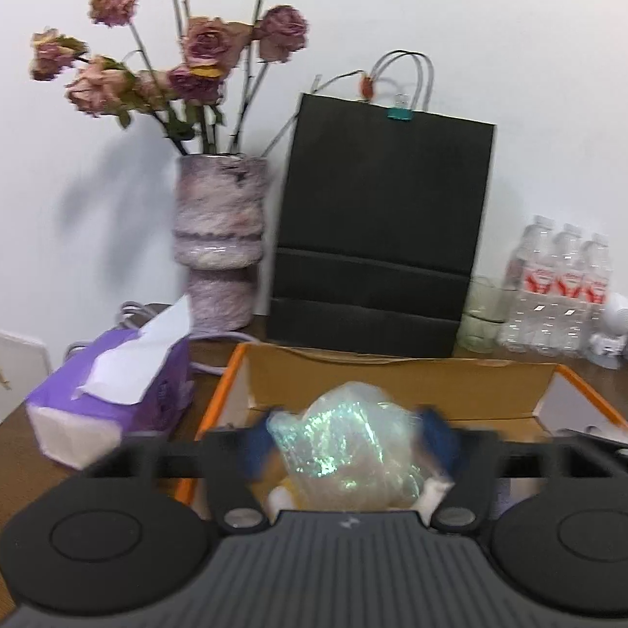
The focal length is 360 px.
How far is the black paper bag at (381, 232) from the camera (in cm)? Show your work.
Physical size ~ 24.6 cm
Edges: (280, 216), (476, 247)
Apparent size = sqrt((476 - 280)**2 + (247 - 216)**2) = 198 px
Distance = focal length * physical size / apparent size = 360 * 24.6 / 198 = 44.7 cm
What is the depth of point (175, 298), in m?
0.58
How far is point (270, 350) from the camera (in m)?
0.32
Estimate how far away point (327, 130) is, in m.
0.40
